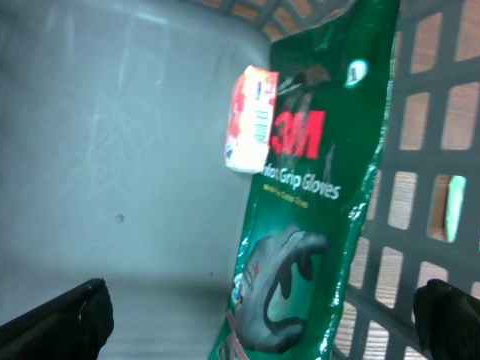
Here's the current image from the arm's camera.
From the lens, the crinkled green glove packet is about 0.190 metres away.
To reach the crinkled green glove packet, the hand has to go right.
